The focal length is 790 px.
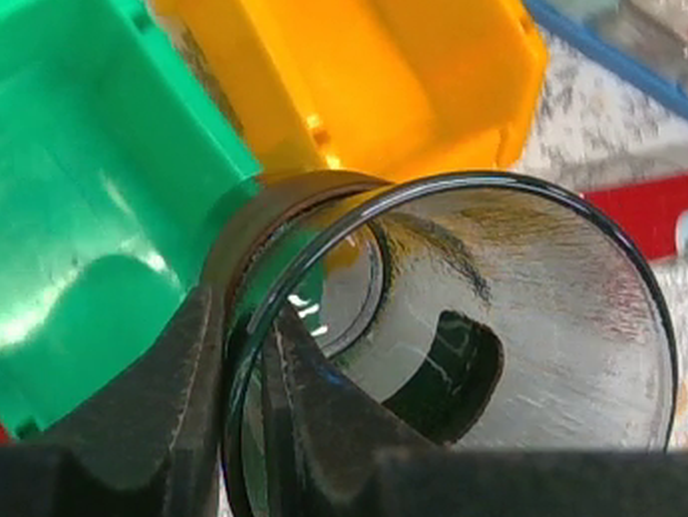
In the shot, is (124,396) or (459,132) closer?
(124,396)

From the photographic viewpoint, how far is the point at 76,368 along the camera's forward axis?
1.023ft

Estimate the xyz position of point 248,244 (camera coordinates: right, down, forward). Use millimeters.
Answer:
(-20, -3, 163)

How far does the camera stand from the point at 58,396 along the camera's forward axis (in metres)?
0.307

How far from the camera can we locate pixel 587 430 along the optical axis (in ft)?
0.525

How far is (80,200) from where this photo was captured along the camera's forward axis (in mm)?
319

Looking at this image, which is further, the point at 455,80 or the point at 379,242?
the point at 455,80

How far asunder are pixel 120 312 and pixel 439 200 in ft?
0.661

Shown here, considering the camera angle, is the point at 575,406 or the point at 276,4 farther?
the point at 276,4

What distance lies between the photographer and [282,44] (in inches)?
11.26

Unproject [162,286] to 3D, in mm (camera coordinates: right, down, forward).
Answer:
(-78, 12, 332)

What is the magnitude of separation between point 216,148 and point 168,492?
0.708 feet

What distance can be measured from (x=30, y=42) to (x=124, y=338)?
0.125m

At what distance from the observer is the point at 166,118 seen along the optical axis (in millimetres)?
281

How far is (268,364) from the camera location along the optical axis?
0.108 meters

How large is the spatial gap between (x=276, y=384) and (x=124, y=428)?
0.024 metres

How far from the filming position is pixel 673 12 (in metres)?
0.411
